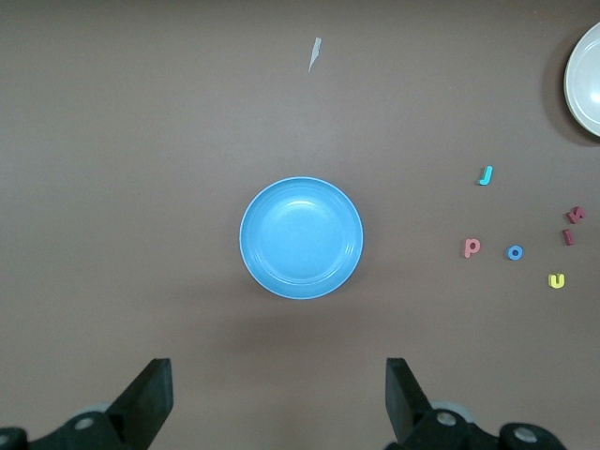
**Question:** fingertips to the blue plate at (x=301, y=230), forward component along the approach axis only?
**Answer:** Approx. 43.7 centimeters.

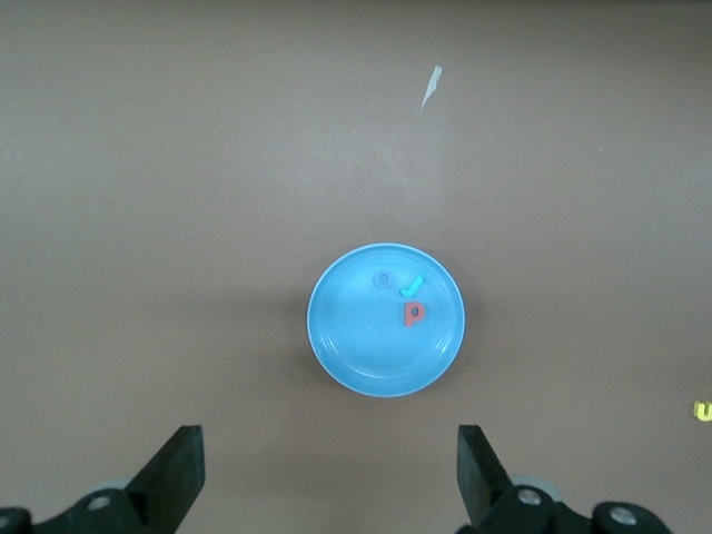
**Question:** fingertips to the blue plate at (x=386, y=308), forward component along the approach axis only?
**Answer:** Approx. 39.2 centimeters.

